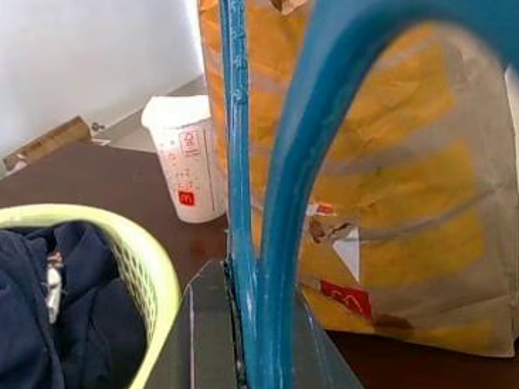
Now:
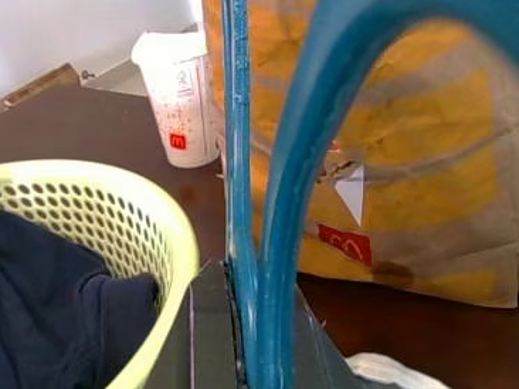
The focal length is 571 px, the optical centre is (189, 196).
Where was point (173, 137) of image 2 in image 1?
[182, 194]
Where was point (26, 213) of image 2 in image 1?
hidden
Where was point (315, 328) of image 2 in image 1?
on the gripper
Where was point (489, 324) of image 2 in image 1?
[487, 374]
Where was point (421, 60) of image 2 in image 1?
[406, 131]
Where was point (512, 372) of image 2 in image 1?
out of view
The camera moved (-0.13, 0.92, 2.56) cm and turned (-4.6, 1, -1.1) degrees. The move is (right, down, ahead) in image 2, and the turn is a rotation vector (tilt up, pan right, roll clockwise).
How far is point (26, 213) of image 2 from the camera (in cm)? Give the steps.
Same point in image 1: hidden, so can't triangulate
Depth ≈ 45.5 cm
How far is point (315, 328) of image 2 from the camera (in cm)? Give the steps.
Same point in image 1: it moves with the camera, so can't triangulate
Depth ≈ 8.4 cm
